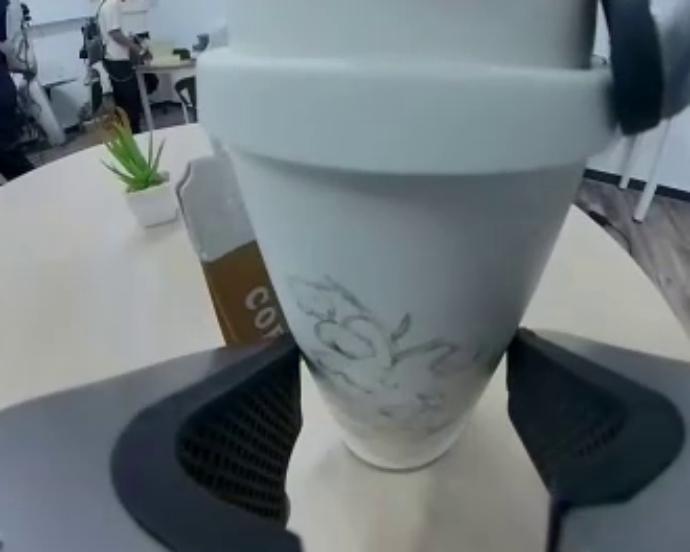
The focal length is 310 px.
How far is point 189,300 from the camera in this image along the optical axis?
25.8 centimetres

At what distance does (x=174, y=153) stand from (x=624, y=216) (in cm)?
235.7

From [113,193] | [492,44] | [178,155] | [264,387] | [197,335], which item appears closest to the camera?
[492,44]

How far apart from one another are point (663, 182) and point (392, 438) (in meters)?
2.934

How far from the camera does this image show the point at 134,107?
2.711 m

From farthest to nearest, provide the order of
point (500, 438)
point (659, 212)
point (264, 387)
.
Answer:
1. point (659, 212)
2. point (500, 438)
3. point (264, 387)

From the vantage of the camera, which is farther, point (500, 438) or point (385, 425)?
point (500, 438)

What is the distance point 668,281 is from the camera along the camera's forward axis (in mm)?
1152

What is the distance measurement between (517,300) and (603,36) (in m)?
2.432

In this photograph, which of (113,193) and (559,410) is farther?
(113,193)

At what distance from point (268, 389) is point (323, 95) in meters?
0.071

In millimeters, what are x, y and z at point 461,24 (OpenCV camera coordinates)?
(12, -26, 24)

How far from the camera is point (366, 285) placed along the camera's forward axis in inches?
2.06

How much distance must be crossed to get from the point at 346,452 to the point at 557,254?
23.5 cm

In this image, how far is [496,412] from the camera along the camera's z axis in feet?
0.549

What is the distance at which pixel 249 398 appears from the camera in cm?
7.3

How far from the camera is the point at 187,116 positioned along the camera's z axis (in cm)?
251.1

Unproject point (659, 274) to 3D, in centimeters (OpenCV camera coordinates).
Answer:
(160.5, 11.0, 118.7)

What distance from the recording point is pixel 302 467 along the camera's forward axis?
0.162 m

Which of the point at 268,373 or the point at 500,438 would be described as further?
the point at 500,438

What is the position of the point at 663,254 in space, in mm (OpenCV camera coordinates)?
(1797, 2, 1279)

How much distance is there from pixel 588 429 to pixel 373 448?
0.275 ft

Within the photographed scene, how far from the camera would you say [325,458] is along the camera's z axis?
0.164 m
